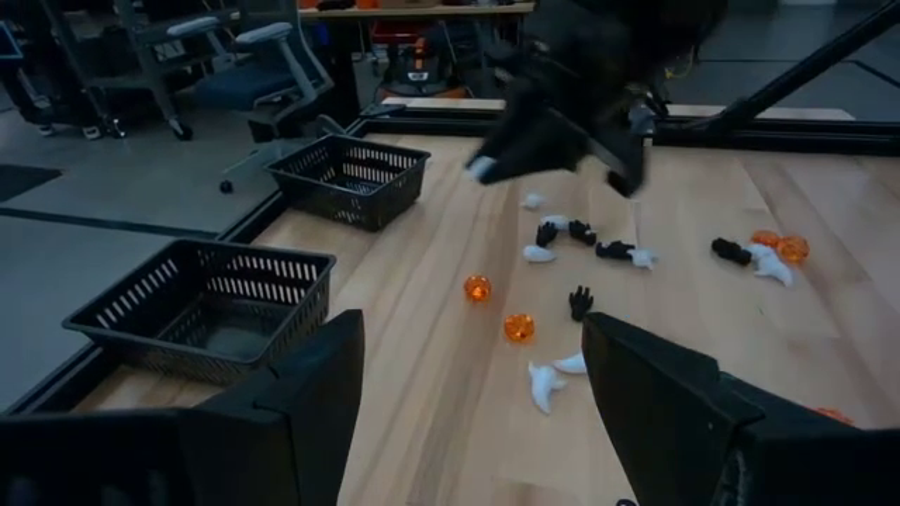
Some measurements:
Projected onto the approach axis, the distance from the fingertips to the black slotted bin at (x=220, y=302) comes to 10.3 inches.
To line the gripper up with the black slotted bin at (x=220, y=302), it needs to move 8.4 inches to the left.
